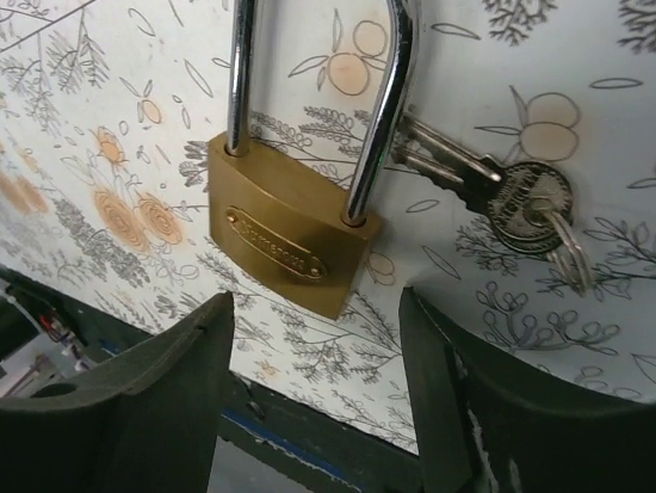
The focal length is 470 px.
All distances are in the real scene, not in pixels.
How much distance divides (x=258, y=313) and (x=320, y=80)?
129 millimetres

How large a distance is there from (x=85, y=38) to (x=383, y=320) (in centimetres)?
14.5

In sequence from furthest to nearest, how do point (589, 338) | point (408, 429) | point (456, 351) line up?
point (408, 429), point (589, 338), point (456, 351)

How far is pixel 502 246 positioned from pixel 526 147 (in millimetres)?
28

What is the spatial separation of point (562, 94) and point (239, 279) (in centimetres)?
15.4

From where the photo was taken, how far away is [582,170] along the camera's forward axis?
3.71 inches

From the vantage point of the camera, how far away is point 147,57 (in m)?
0.15

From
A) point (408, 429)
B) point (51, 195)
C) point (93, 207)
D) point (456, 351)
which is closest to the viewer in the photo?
point (456, 351)

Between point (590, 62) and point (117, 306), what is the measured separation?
34.6cm

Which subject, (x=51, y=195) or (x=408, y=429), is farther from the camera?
(x=51, y=195)

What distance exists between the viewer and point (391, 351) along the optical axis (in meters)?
0.17

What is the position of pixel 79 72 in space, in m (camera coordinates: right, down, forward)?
(-0.097, -0.068, 0.179)

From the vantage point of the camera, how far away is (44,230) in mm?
340

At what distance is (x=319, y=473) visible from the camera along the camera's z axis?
1.030 ft

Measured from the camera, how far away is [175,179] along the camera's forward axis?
0.19m

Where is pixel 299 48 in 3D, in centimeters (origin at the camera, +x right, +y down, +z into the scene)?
(-0.7, -4.9, 11.5)

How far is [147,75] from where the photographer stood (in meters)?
0.16

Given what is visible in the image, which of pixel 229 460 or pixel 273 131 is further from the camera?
pixel 229 460

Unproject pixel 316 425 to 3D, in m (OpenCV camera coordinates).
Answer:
(-0.007, 0.103, 0.269)

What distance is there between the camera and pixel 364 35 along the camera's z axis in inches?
4.07

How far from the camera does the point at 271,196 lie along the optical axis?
13.2 centimetres

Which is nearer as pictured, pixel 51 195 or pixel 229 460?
pixel 51 195

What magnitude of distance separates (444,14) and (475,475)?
0.279 feet
